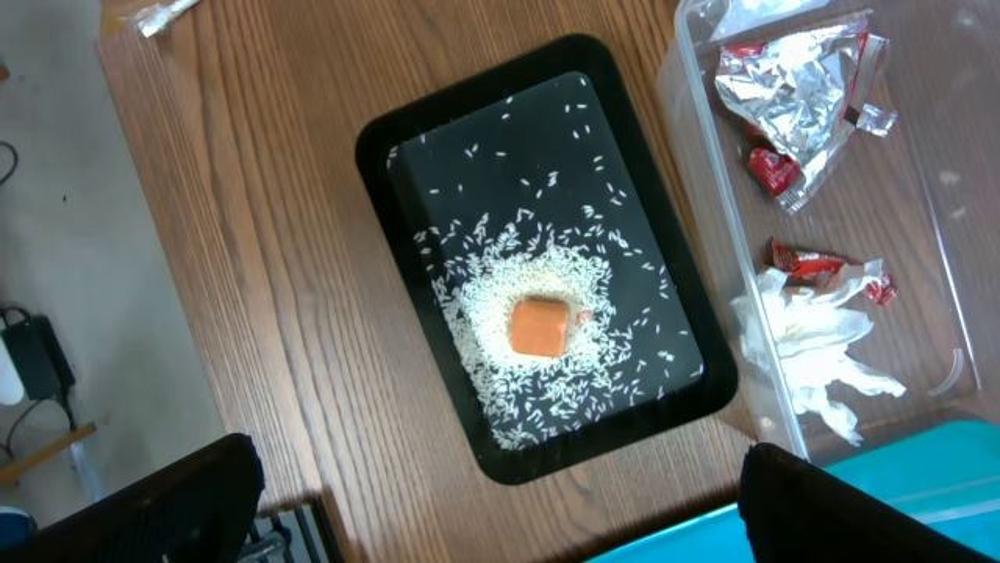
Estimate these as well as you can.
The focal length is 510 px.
Out of the black tray at 446,118 and the orange cube at 539,319, which is the smaller object in actual size?
=> The orange cube
For the black tray at 446,118 to reach the orange cube at 539,319, which vertical direction in the image does it need to move?
=> Down
